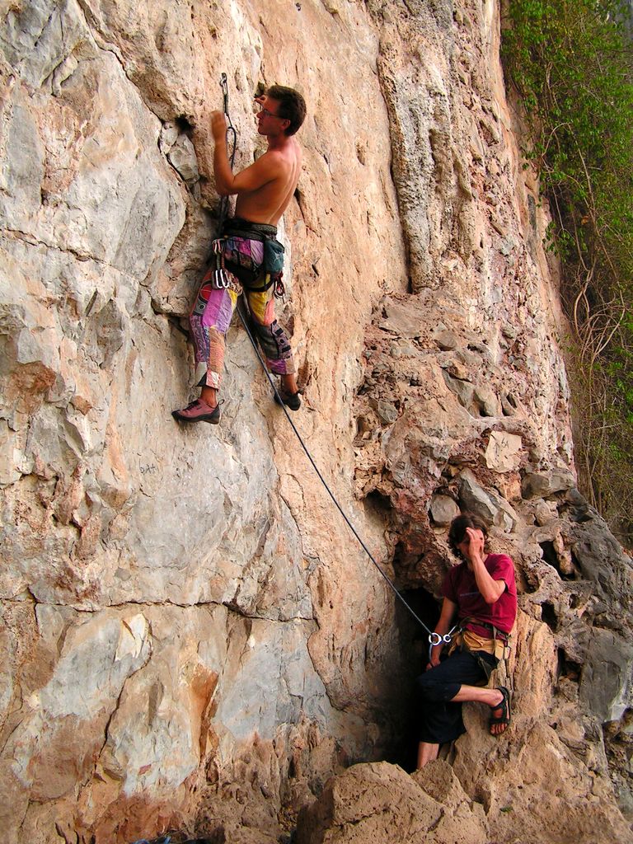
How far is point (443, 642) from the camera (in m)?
4.531
